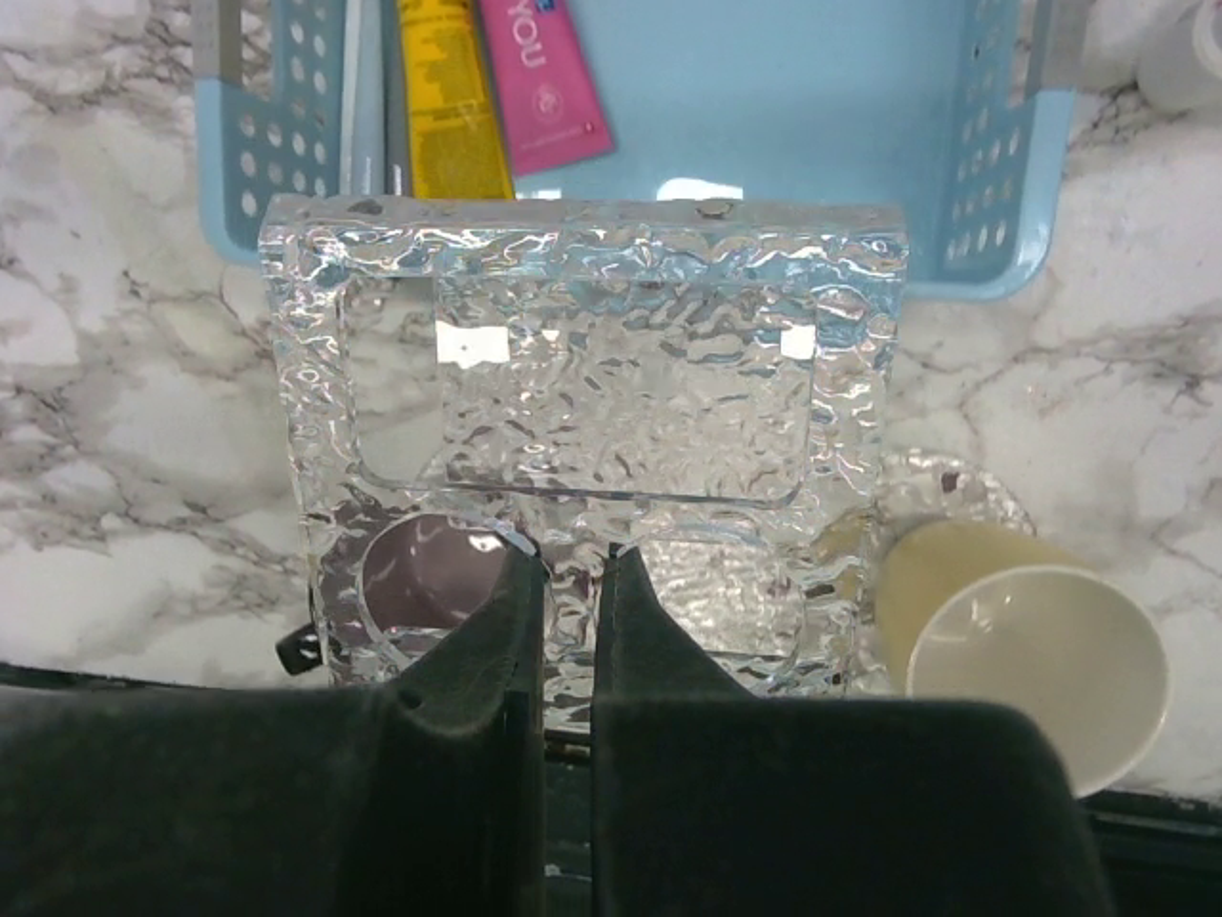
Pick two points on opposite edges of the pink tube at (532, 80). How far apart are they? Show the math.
Real span ≈ 4.0 cm
Edge pixels: (496, 89), (587, 69)
Span in pixels = √((587 − 496)² + (89 − 69)²) = 93 px
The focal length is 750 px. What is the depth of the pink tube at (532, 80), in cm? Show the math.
Distance = focal length × real span / span in pixels = 750 × 4.0 / 93 = 32.3 cm
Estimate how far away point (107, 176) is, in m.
0.367
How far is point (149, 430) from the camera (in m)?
0.386
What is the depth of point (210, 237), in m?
0.276
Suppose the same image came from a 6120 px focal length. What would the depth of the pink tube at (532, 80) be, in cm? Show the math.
Distance = focal length × real span / span in pixels = 6120 × 4.0 / 93 = 263.2 cm
